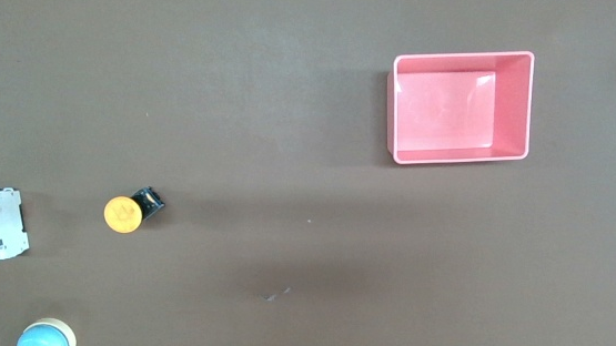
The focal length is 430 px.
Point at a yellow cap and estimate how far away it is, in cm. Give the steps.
Pixel: (123, 214)
Endpoints: (104, 214), (141, 214)
Apparent size = 141 - 104 = 37 px
True size ≈ 3.7 cm
Depth = focal length * true size / apparent size = 430 * 3.7 / 37 = 43.0 cm
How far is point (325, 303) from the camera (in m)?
0.56
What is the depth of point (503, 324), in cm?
57.5
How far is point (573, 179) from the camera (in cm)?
53.6
